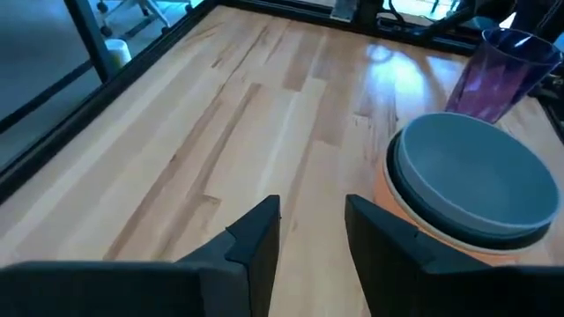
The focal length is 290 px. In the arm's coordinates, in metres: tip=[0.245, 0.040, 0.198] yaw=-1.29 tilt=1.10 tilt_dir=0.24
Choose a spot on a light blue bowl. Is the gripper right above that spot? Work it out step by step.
Light blue bowl: at (477, 175)
Where the gripper would land: below the picture
Offset right in the picture ≈ 0.223 m
Offset up in the picture ≈ 0.152 m
Picture right, in the arm's axes = (cos(yaw), sin(yaw)) = (cos(-1.29), sin(-1.29)) = (0.277, -0.961)
Picture up, in the arm's axes = (-sin(yaw), cos(yaw)) = (0.961, 0.277)
Move = offset right × picture right + offset up × picture up = 0.223 × (0.277, -0.961) + 0.152 × (0.961, 0.277) = (0.208, -0.172) m
Target = tip + move = (0.245, 0.040) + (0.208, -0.172) = (0.453, -0.132) m
Length of the move = √(0.208² + (-0.172)²) = 0.270 m
Lined up (within 0.02 m)? 0.270 ≥ 0.02, so no
